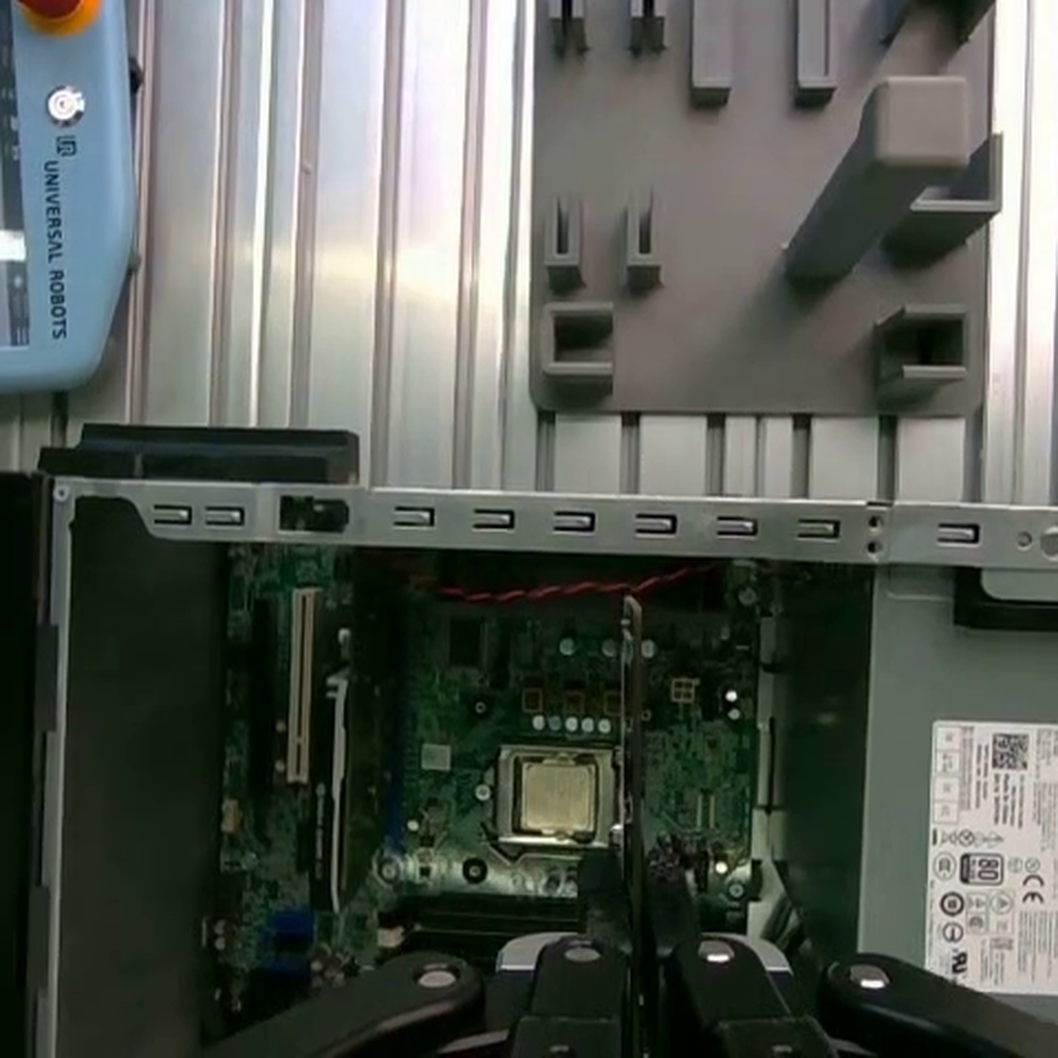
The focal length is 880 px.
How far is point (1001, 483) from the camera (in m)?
0.400
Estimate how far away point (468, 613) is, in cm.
39.5
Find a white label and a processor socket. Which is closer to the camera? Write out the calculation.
White label: at (1006, 781), depth: about 24.7 cm
Processor socket: at (556, 803), depth: about 38.9 cm
Depths: 24.7 < 38.9
Answer: white label
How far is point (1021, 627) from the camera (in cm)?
23.7
